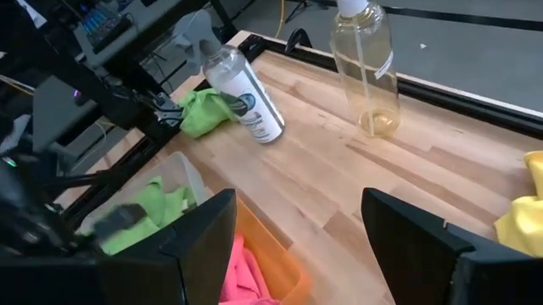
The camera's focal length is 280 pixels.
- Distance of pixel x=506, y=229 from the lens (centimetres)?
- It's about 31.1 centimeters away.
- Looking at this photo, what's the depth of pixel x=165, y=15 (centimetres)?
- Roughly 92.6 centimeters.
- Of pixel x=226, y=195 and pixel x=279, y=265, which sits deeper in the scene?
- pixel x=279, y=265
